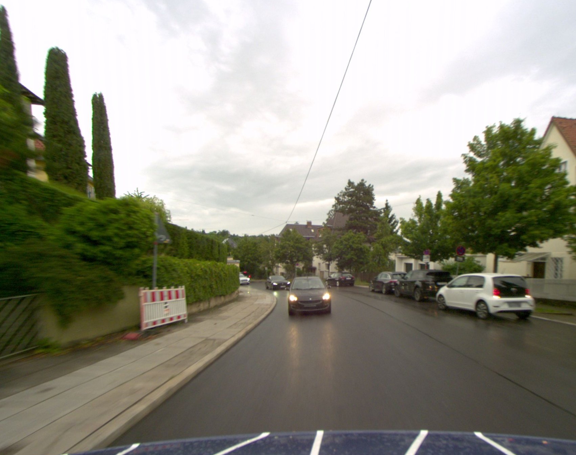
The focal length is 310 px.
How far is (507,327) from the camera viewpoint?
8196 millimetres

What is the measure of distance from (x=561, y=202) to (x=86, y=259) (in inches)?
578

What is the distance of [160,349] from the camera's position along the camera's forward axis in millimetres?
6487

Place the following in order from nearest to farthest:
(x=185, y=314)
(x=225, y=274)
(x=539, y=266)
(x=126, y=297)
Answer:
1. (x=126, y=297)
2. (x=185, y=314)
3. (x=225, y=274)
4. (x=539, y=266)

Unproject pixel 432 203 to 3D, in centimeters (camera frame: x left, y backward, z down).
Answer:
(-933, -1927, -151)

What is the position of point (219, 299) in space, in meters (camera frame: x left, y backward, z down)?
(3.15, -14.66, 3.48)

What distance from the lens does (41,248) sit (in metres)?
6.51

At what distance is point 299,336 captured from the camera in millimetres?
7960

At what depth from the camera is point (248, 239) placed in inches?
2577

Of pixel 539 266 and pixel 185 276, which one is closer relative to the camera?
pixel 185 276

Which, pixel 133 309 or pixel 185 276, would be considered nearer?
pixel 133 309

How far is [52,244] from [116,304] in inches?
84.0

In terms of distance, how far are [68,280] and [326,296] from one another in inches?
338

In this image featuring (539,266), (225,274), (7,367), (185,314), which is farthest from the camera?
(539,266)

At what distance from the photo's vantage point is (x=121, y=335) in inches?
300

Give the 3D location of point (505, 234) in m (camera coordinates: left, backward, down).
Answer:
(-8.79, -11.56, 0.28)

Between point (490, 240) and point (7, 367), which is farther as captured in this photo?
point (490, 240)

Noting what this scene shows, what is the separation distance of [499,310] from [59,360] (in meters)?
10.8

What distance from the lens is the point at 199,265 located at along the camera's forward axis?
1226 centimetres

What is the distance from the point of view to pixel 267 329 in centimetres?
921

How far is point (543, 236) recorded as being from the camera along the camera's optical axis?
10.9 meters

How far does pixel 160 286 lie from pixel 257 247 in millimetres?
55555

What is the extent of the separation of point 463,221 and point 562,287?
5.67m
